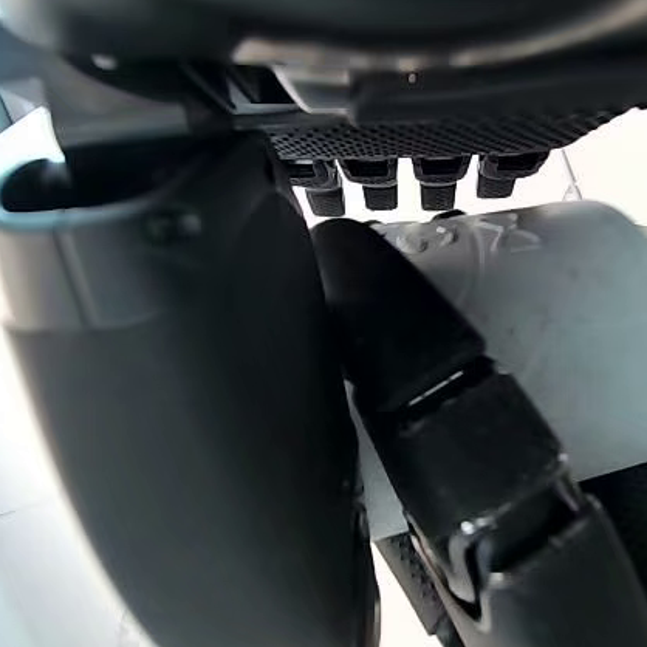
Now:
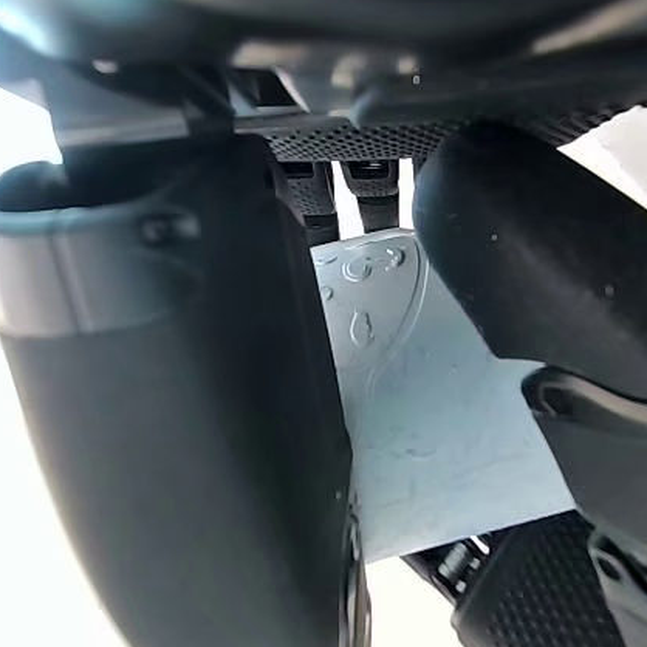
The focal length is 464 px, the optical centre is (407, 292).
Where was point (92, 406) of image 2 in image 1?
moved
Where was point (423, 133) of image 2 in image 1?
on the gripper
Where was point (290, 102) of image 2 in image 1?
on the gripper
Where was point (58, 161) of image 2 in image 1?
on the gripper
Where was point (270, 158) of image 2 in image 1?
on the gripper
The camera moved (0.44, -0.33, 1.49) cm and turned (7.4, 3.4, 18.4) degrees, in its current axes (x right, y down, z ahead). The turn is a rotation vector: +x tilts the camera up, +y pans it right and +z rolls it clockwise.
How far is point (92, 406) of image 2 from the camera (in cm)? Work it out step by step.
Match in image 1: it moved, so can't triangulate
Depth by eye ≈ 4.5 cm
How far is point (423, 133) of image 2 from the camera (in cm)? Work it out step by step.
Match in image 1: it moves with the camera, so can't triangulate
Depth by eye ≈ 7.8 cm
